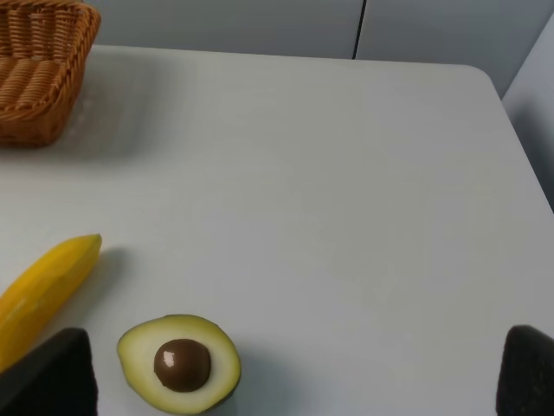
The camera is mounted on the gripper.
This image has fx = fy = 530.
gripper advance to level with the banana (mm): 230
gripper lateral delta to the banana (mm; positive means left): 168
